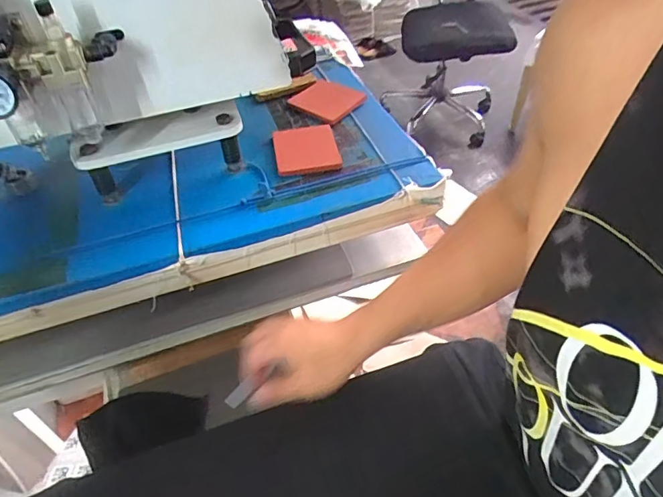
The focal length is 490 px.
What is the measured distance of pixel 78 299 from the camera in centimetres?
50.1

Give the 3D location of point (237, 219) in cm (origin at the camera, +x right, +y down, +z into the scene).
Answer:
(-10.5, -3.2, 54.4)

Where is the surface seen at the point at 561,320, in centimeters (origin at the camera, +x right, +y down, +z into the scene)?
(12.8, 4.0, 27.1)

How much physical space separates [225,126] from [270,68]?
0.083 metres

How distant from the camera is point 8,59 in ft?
1.319

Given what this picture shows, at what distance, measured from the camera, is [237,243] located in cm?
52.7

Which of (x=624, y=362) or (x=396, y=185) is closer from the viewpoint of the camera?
(x=624, y=362)

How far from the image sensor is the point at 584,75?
252 mm

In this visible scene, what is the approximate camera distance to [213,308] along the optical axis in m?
0.613

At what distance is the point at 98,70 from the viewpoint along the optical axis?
456mm

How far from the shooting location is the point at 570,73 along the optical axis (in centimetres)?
26.5

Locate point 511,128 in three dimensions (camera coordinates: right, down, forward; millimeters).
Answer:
(947, -630, 2568)

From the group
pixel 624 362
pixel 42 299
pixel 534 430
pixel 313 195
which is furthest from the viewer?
pixel 313 195

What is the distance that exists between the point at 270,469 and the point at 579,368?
312 mm

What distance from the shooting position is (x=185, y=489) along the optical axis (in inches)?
17.78

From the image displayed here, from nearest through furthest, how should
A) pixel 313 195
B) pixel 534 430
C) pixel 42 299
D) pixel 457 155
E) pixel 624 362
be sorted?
pixel 624 362 < pixel 534 430 < pixel 42 299 < pixel 313 195 < pixel 457 155

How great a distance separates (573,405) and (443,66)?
7.748ft

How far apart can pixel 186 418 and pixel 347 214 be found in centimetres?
31.7

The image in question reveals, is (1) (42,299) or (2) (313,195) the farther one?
(2) (313,195)

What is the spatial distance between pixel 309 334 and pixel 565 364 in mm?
262

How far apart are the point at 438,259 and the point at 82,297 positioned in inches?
14.38

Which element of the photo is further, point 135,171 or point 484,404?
point 135,171

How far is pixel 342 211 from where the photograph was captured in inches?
21.69
